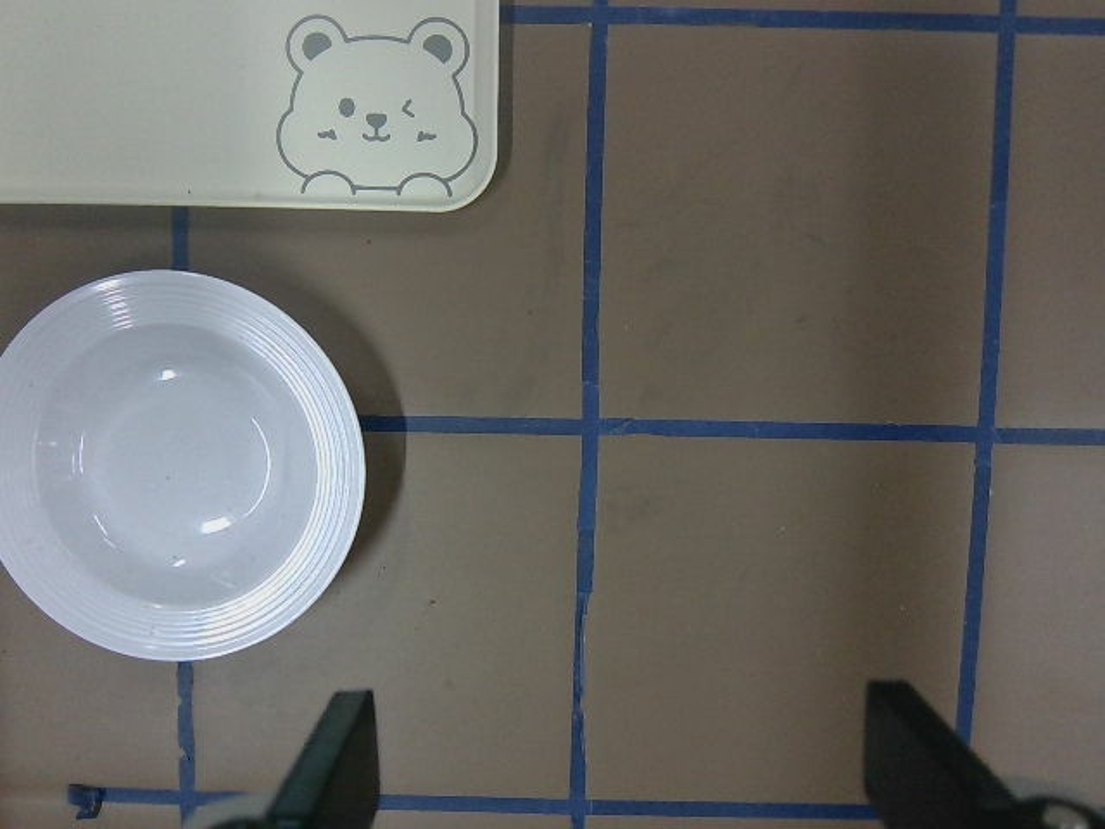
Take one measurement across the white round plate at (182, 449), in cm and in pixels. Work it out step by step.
Actual span ~ 22.1 cm
Edge pixels: (182, 273), (182, 658)
Span in pixels = 658 - 273 = 385 px
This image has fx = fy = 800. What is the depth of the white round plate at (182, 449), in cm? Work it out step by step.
Depth = focal length * actual span / span in pixels = 800 * 22.1 / 385 = 45.9 cm
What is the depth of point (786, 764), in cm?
49.6
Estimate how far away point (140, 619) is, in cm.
46.2
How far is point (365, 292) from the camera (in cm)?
47.2
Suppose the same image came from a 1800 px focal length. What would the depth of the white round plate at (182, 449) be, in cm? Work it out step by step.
Depth = focal length * actual span / span in pixels = 1800 * 22.1 / 385 = 103.3 cm
